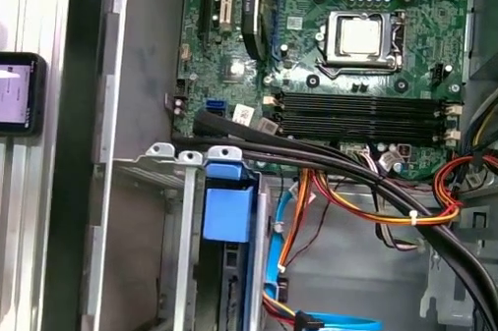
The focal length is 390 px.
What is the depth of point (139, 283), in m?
0.30
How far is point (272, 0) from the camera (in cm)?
29.7
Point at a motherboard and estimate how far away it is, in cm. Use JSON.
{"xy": [350, 67], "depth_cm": 33.1}
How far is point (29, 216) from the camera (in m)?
0.38
